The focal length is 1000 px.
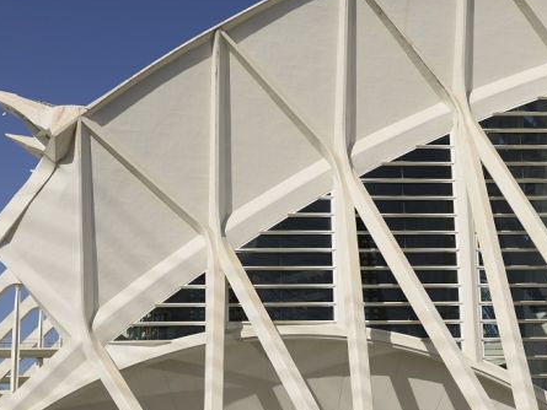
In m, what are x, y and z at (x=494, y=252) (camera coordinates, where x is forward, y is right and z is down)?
(28.82, 6.47, 1.38)

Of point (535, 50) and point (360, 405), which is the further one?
point (535, 50)

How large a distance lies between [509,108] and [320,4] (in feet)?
24.6

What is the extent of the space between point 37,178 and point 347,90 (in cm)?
1064

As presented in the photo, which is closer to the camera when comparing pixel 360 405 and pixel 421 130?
pixel 360 405

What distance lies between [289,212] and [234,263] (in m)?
3.33

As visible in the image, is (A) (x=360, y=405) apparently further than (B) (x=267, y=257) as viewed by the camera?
No

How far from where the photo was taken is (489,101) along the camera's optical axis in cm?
3469

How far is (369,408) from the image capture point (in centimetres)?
2799

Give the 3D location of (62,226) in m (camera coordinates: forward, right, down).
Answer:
(33.16, -6.92, 0.73)

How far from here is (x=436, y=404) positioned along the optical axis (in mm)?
32166

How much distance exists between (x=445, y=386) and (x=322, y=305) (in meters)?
4.86

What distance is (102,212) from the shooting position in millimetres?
33159

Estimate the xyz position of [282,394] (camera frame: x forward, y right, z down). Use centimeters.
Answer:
(3284, 28, 633)

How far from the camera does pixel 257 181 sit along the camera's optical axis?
111ft

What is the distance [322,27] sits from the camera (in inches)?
1334

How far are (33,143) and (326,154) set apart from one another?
31.2 feet

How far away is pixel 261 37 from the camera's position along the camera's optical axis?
33.6 metres

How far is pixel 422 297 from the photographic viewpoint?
28.8 m

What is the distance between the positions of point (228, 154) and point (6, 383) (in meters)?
21.1

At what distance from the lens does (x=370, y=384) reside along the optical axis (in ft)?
101
